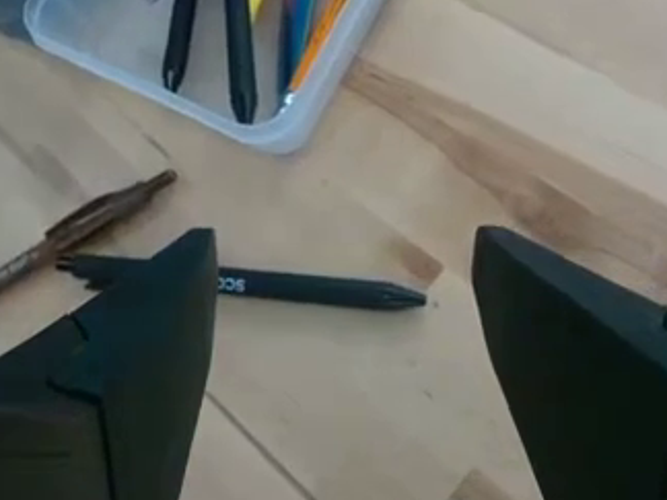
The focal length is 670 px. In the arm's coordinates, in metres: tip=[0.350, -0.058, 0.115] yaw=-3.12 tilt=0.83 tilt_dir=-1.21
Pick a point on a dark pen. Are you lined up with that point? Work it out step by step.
Dark pen: pixel (289, 287)
Spot straight below the gripper: (464, 353)
Offset right in the picture ~ -0.057 m
Offset up in the picture ~ 0.024 m
Picture right, in the arm's axes = (cos(yaw), sin(yaw)) = (cos(-3.12), sin(-3.12)) = (-1.000, -0.022)
Picture up, in the arm's axes = (-sin(yaw), cos(yaw)) = (0.022, -1.000)
Move = offset right * picture right + offset up * picture up = -0.057 * (-1.000, -0.022) + 0.024 * (0.022, -1.000) = (0.058, -0.023) m
New position = tip + move = (0.350, -0.058) + (0.058, -0.023) = (0.408, -0.081) m
Length of the move = sqrt(0.058**2 + (-0.023)**2) = 0.062 m
Lined up (within 0.02 m)? 0.062 >= 0.02, so no
